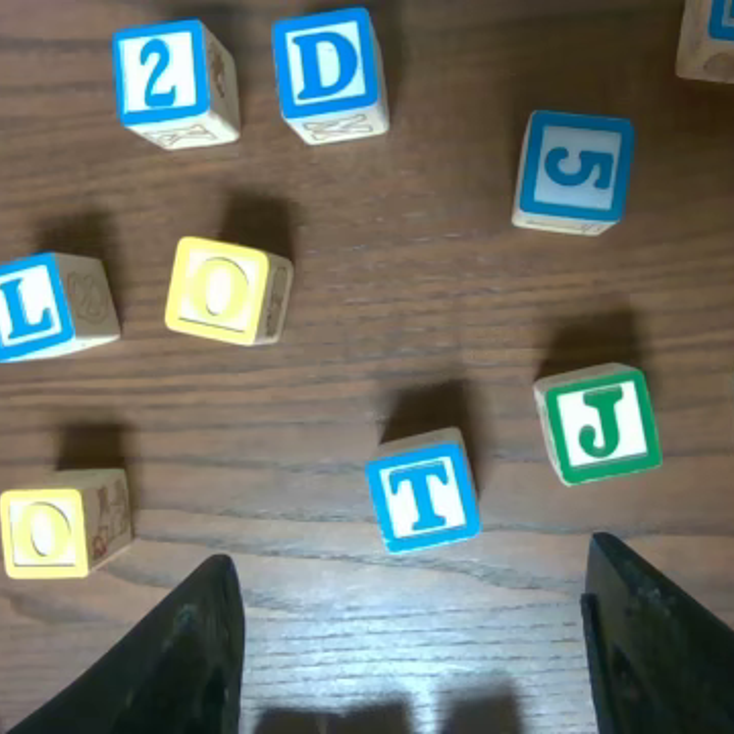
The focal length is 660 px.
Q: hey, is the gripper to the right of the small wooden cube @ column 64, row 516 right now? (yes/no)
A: Yes.
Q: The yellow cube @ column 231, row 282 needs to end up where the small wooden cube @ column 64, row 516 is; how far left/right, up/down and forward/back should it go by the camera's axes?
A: 5.8 cm to the left, 7.6 cm down and 1.1 cm forward.
